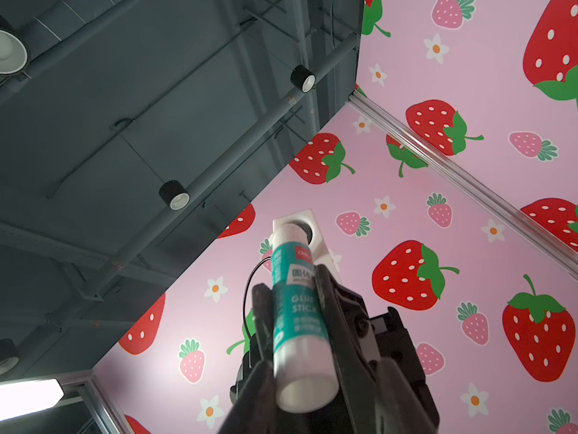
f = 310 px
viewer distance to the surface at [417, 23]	60.6 centimetres
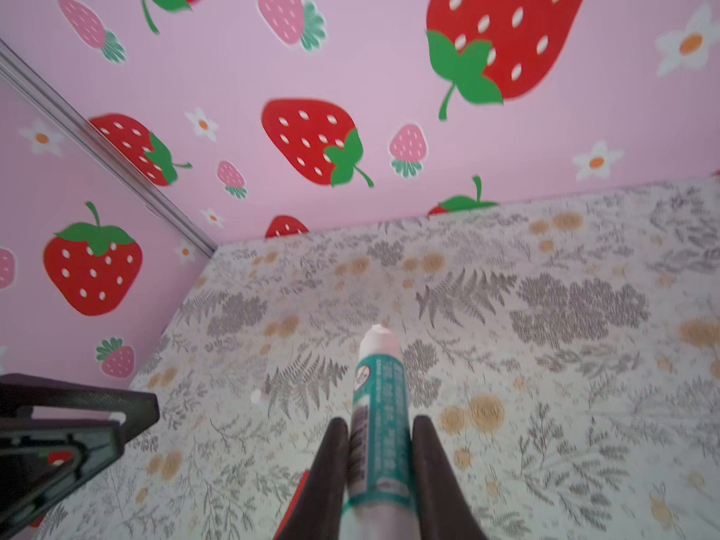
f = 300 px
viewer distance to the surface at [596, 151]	40.7 centimetres
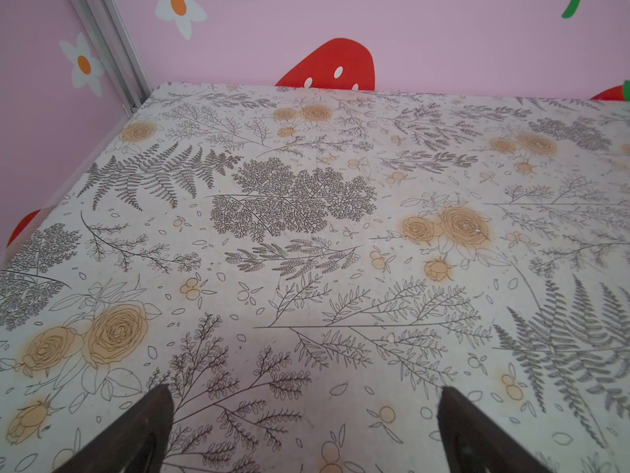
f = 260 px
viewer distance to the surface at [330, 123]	31.4 centimetres
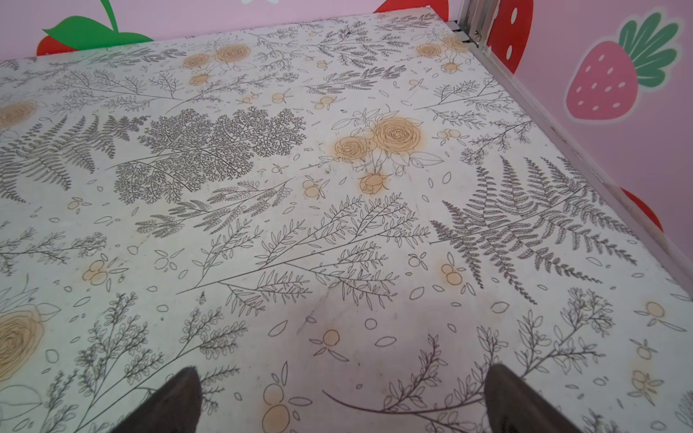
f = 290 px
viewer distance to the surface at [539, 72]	33.5 centimetres
